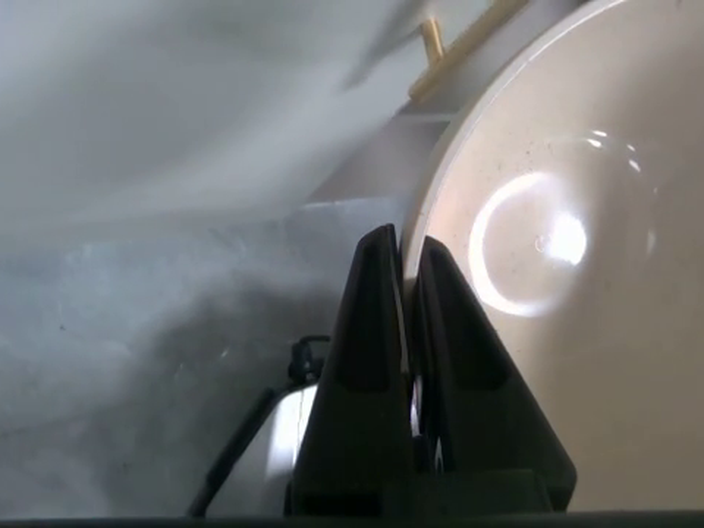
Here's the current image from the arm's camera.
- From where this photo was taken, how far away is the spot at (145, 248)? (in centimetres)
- 68.3cm
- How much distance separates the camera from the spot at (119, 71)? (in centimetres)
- 23.1cm
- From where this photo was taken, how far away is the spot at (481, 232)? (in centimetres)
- 15.5cm
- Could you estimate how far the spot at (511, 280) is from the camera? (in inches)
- 6.4in
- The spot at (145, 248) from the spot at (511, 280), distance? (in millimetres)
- 624mm
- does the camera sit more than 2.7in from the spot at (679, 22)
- Yes
